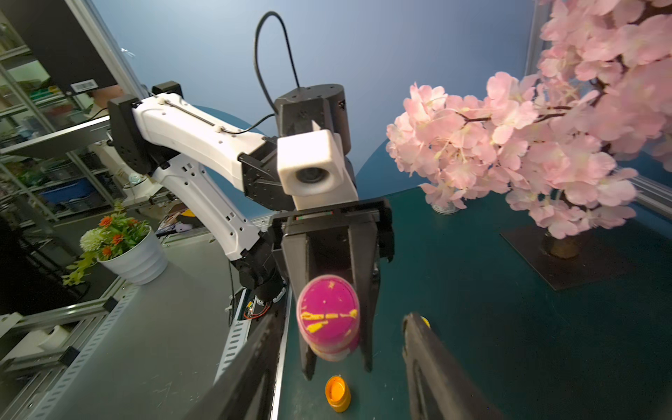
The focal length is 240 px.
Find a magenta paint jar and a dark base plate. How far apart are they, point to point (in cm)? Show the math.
Magenta paint jar: pixel (327, 307), depth: about 11.0 cm
Dark base plate: pixel (598, 263), depth: about 42.1 cm
Offset across the image: about 47.7 cm
Depth offset = 42.1 - 11.0 = 31.1 cm
Straight-line distance = sqrt(offset across the image^2 + depth offset^2) = sqrt(47.7^2 + 31.1^2) = 56.9 cm
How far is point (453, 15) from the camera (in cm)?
57.0
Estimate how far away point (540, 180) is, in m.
0.243
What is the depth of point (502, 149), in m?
0.241
